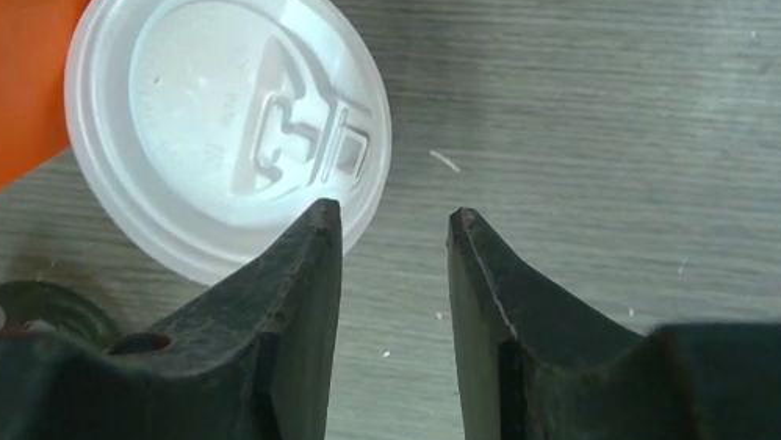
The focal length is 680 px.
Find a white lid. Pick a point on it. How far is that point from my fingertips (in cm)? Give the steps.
Where the fingertips would meet: at (392, 222), depth ≈ 14.9 cm
White lid: at (227, 115), depth ≈ 18.6 cm
Ahead = object depth - fingertip depth = 18.6 - 14.9 = 3.7 cm
Right of the fingertips ≈ -4.6 cm
Down from the fingertips ≈ -2.5 cm
Total distance = √(ahead² + right² + down²) = √(3.7² + (-4.6)² + (-2.5)²) = 6.4 cm
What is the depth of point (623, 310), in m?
0.197
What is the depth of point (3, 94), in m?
0.160
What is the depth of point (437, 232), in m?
0.197
